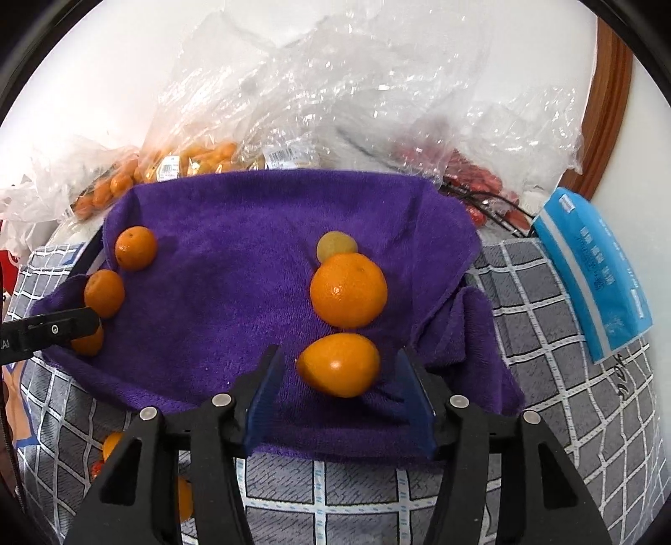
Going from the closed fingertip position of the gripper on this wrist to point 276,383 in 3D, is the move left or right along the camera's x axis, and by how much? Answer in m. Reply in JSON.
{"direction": "left", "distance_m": 0.027}

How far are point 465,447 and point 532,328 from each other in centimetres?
15.1

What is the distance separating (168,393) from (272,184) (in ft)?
0.612

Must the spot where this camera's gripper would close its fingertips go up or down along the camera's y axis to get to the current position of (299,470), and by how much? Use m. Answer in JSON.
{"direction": "down", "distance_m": 0.057}

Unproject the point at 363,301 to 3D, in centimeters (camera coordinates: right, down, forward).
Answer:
(1.2, 0.8, 13.3)

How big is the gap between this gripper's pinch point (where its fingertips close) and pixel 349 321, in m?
0.019

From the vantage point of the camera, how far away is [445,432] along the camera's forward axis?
6.3cm

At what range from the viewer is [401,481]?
0.100 m

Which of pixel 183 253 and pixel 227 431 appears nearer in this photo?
pixel 227 431

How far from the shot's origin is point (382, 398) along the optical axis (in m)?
0.122

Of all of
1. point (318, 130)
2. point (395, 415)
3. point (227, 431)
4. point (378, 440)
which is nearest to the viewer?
point (227, 431)

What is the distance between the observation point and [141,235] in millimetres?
167

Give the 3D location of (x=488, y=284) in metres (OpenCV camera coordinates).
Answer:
(0.117, -0.001, 0.181)

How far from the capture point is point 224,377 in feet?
0.433

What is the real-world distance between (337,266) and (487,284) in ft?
0.413

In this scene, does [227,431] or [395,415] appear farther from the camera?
[395,415]

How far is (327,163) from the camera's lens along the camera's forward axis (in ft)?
0.760

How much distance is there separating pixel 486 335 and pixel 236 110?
12.74 inches

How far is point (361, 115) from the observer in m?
0.189

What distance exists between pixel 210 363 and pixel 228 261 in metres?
0.083

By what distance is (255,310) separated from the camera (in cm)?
16.1

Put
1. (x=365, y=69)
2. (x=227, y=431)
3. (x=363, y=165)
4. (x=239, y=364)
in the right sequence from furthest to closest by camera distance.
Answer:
1. (x=363, y=165)
2. (x=365, y=69)
3. (x=239, y=364)
4. (x=227, y=431)

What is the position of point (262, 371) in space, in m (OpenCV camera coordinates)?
(-0.030, 0.033, 0.092)

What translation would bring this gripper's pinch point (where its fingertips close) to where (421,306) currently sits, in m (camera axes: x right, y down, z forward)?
(0.048, -0.023, 0.024)

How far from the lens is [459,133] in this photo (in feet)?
0.854

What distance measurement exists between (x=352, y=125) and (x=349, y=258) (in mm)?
142

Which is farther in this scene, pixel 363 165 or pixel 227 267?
pixel 363 165
